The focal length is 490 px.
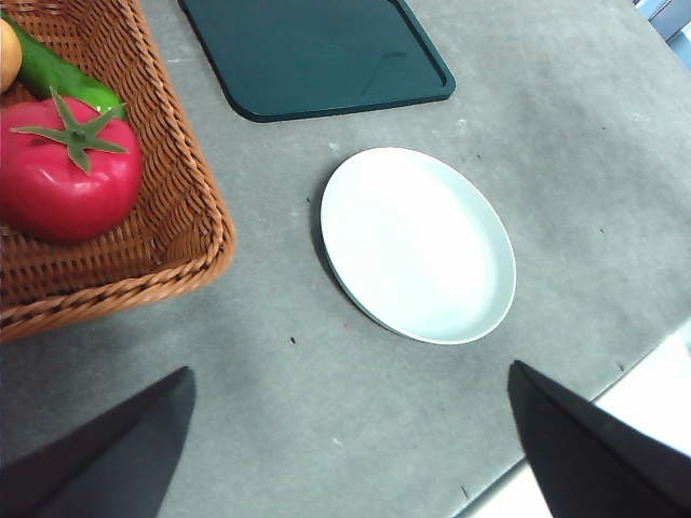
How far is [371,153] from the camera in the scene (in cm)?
43.7

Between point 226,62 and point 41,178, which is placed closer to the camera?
point 41,178

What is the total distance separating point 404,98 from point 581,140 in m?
0.266

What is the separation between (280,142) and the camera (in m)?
0.421

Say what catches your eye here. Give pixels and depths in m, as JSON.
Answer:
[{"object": "white plate", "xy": [420, 243], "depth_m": 0.430}, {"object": "orange-yellow fruit", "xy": [9, 55], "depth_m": 0.297}, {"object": "dark flat tray", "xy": [314, 55], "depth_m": 0.484}, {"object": "glossy red tomato", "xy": [65, 178], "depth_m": 0.253}, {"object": "brown wicker basket", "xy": [189, 231], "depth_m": 0.301}, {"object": "green cucumber", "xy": [59, 76], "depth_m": 0.321}]

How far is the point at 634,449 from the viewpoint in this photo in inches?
3.16

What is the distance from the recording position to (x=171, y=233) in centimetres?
31.5

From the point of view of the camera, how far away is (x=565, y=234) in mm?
523

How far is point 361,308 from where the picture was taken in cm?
37.1

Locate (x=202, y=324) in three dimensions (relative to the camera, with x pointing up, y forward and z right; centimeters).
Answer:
(-4.3, 32.4, -10.0)

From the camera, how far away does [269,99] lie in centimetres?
43.0

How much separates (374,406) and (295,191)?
181 mm

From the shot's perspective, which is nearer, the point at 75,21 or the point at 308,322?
the point at 308,322

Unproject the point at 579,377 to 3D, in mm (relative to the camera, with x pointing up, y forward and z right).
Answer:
(-105, 438, 201)

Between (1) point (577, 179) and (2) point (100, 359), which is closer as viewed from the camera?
(2) point (100, 359)

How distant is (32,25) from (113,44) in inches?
3.08

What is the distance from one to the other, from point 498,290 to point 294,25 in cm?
32.7

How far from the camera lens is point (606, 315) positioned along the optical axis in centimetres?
49.1
